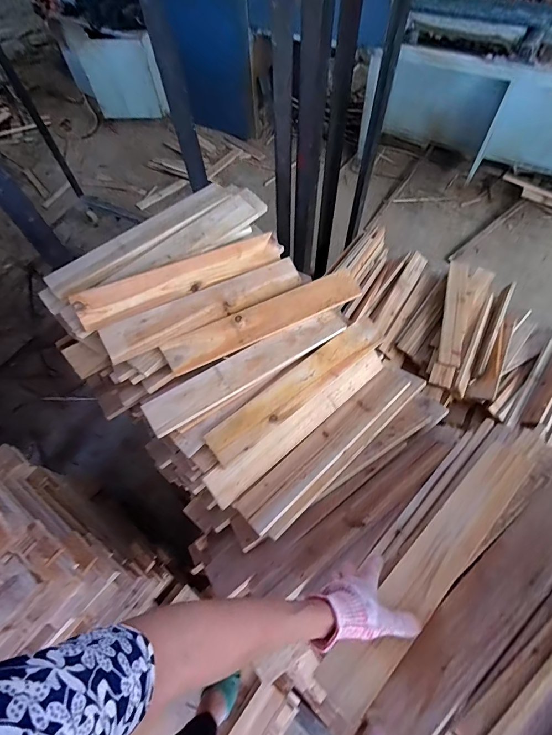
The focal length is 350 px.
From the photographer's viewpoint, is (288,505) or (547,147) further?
(547,147)

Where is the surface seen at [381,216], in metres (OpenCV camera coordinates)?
(0.663, -0.948, 2.173)

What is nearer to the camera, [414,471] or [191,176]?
[414,471]

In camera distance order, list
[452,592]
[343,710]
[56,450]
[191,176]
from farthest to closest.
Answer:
[56,450], [191,176], [452,592], [343,710]

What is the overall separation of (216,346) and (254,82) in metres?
2.216

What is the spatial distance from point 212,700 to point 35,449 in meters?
1.219

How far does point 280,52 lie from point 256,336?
0.593m

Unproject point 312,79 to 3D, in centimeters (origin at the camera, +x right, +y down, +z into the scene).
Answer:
(7.8, -62.0, 74.5)

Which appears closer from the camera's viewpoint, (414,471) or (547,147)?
(414,471)

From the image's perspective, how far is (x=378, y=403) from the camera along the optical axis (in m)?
0.807

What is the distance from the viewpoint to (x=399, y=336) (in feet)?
4.312

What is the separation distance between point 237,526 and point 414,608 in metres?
0.356

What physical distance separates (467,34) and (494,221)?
0.977 metres

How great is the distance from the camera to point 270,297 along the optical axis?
0.847 m

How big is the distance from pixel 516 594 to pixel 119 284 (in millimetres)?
876

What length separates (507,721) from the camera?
407 mm

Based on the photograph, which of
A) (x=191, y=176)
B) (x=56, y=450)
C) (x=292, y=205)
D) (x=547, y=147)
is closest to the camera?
(x=191, y=176)

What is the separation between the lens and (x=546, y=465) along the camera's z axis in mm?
629

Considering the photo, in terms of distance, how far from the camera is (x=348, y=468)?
2.424ft

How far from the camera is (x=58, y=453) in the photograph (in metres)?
1.558

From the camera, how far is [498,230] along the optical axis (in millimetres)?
2044

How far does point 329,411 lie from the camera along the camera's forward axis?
0.809 m

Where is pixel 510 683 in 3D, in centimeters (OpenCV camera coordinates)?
(29.4, 39.8, 43.4)
